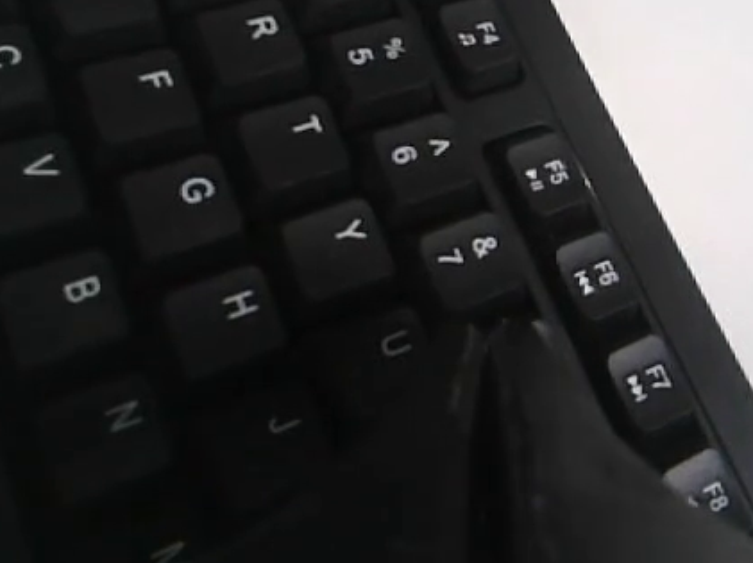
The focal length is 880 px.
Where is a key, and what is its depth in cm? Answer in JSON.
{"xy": [63, 306], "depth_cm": 12.1}
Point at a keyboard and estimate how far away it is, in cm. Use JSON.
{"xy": [256, 118], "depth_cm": 13.8}
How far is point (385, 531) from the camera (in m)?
0.066
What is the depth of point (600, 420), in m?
0.089
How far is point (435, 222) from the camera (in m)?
0.142
